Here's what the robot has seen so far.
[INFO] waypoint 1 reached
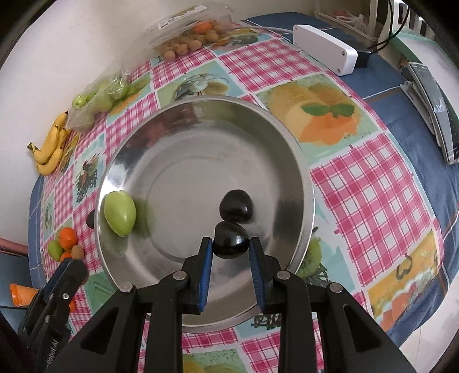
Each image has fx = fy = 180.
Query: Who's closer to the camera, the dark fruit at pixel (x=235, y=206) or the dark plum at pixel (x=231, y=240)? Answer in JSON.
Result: {"result": "dark plum"}
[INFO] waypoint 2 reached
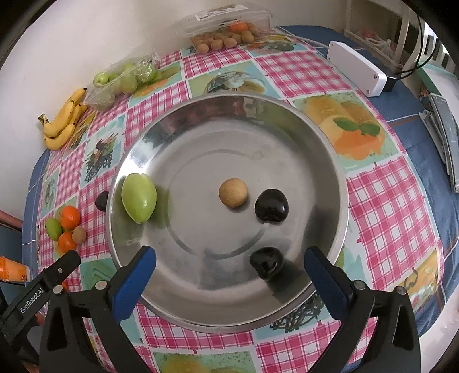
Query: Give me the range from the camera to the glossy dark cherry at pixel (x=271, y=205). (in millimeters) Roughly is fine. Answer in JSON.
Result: {"result_mm": 136}
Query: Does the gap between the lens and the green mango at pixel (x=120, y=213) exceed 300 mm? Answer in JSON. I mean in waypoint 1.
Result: {"result": false}
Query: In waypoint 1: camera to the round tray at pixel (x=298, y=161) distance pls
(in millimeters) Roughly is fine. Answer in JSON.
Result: {"result_mm": 124}
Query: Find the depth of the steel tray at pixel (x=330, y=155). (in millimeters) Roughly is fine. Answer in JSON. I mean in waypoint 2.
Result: {"result_mm": 126}
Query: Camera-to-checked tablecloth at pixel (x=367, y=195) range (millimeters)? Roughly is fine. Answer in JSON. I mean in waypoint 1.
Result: {"result_mm": 129}
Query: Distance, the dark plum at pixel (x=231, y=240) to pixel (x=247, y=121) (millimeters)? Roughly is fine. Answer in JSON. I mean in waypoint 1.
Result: {"result_mm": 112}
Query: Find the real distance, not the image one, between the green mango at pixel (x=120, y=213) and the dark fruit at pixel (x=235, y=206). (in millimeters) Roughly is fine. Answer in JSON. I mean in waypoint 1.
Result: {"result_mm": 122}
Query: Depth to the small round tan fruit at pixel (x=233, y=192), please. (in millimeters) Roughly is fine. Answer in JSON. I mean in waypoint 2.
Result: {"result_mm": 146}
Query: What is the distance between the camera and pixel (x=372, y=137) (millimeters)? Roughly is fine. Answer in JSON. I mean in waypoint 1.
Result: {"result_mm": 139}
